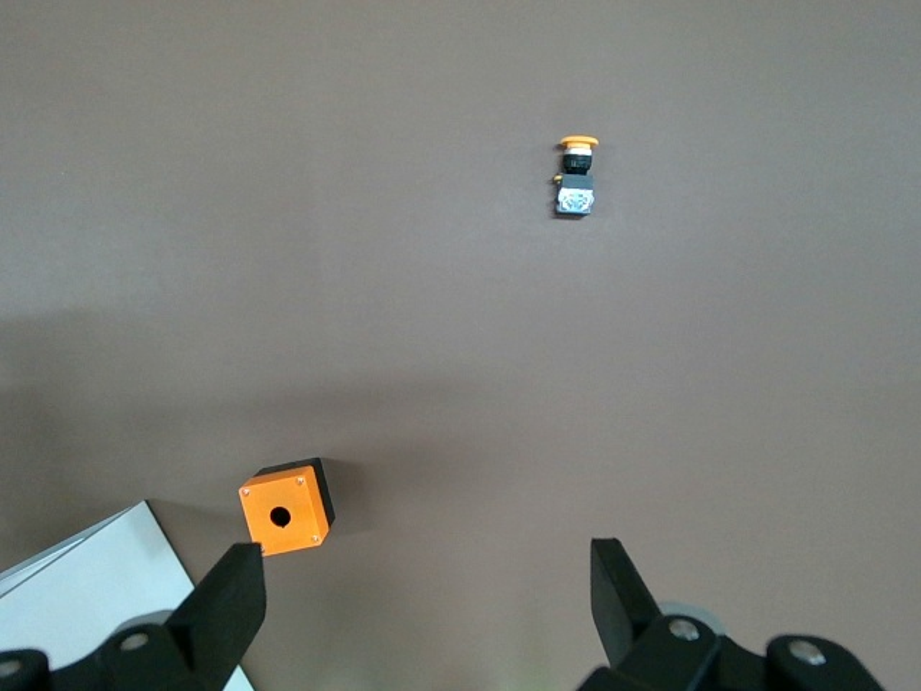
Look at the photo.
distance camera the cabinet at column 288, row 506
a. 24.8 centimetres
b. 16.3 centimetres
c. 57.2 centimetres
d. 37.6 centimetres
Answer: c
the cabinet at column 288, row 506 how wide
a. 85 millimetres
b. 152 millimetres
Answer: a
